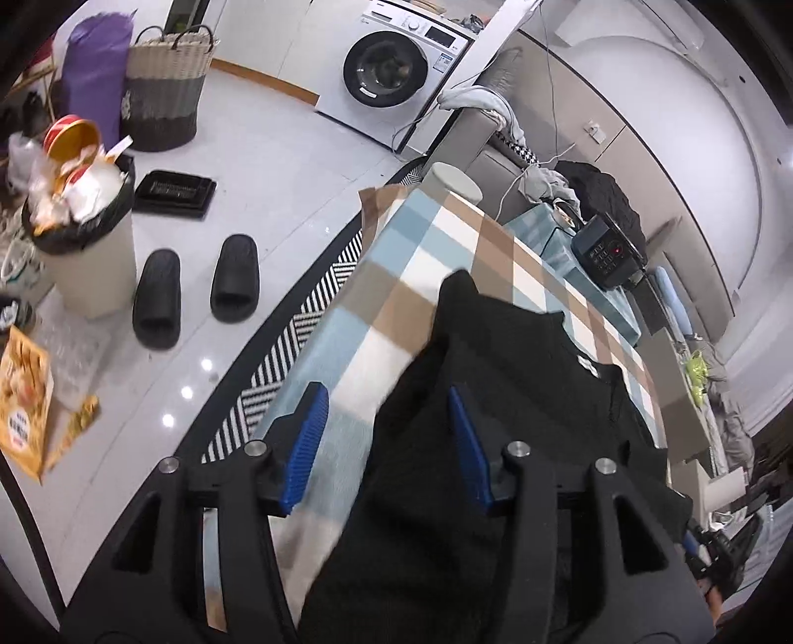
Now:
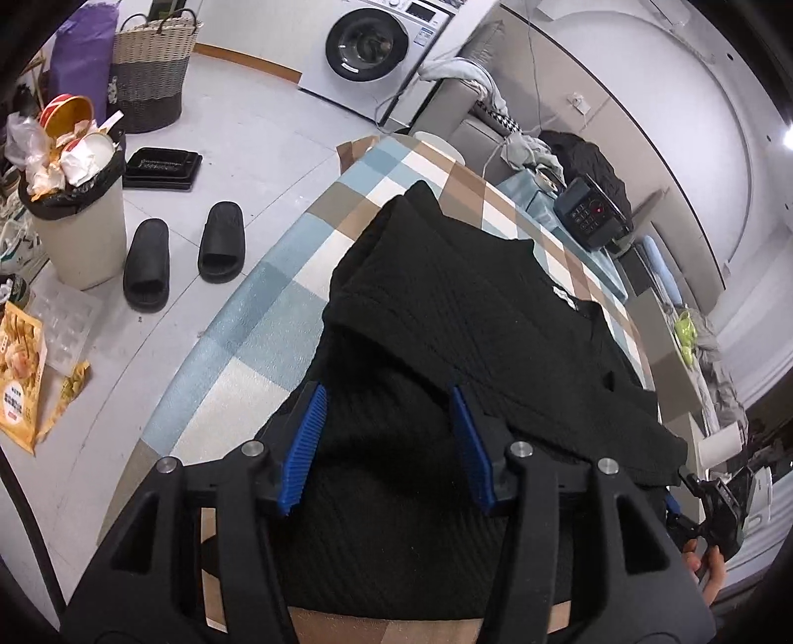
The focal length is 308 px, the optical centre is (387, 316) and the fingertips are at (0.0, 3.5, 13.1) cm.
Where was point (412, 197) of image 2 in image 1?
[453, 289]
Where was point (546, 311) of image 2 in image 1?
[572, 387]
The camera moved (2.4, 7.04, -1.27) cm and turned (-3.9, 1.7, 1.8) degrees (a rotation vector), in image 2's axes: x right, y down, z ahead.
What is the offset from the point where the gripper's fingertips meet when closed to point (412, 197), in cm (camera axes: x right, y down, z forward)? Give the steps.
Match in image 1: (453, 289)
Lens distortion: too large to triangulate
Estimated depth ≈ 28.4 cm
Right of the camera ≈ 2.4 cm
Down from the camera ≈ -11.6 cm
Offset = (right, down, depth) − fingertips = (2.4, -11.6, 28.4) − (0.0, 3.5, 13.1) = (2.4, -15.1, 15.3) cm
Is that point where the fingertips would close? no
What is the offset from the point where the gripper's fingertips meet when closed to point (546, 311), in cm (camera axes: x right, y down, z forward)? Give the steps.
Match in image 1: (572, 387)
Lens distortion: too large to triangulate
Estimated depth ≈ 30.4 cm
Right of the camera ≈ 17.4 cm
Down from the camera ≈ -0.6 cm
Offset = (right, down, depth) − fingertips = (17.4, -0.6, 30.4) − (0.0, 3.5, 13.1) = (17.4, -4.1, 17.3) cm
Is that point where the fingertips would close? no
